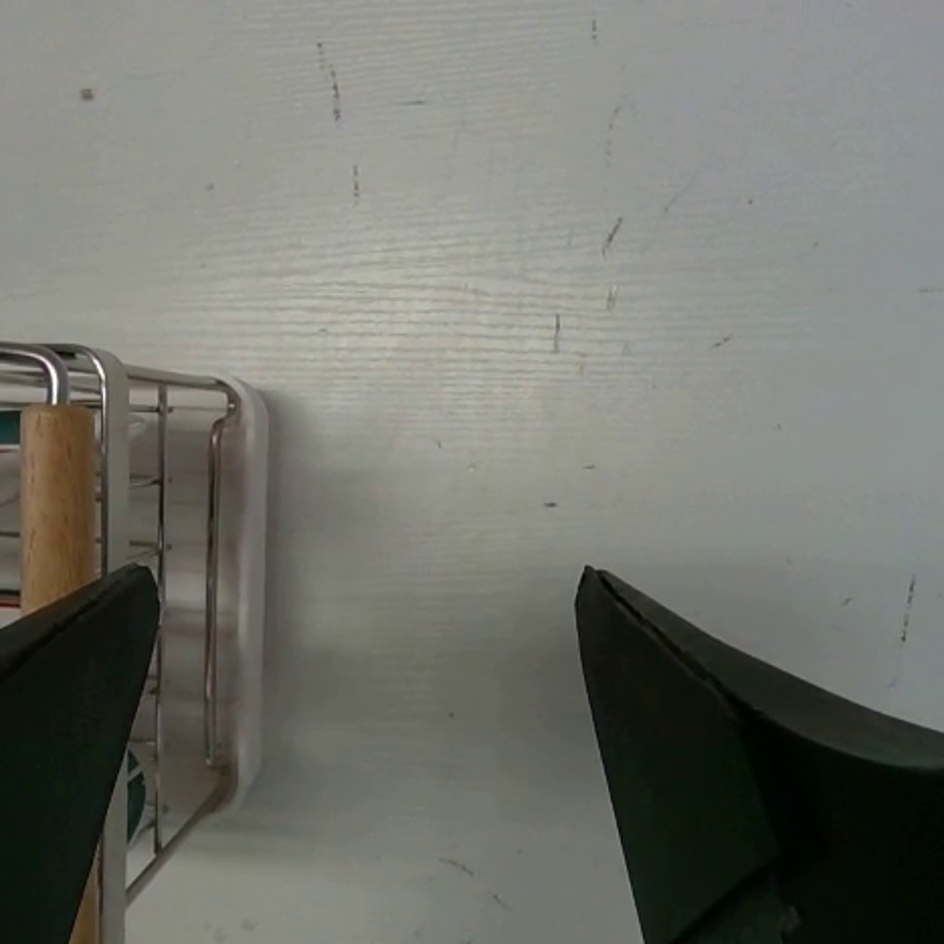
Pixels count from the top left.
Input: If this photo were printed on thin paper and viewed from the printed side, on which side would the wooden handle at (59,443) be: right or left? Return JSON.
Output: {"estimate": "left"}
Input: Which side of the image has the wooden handle at (59,443) in it, left or right? Return JSON.
Output: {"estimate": "left"}
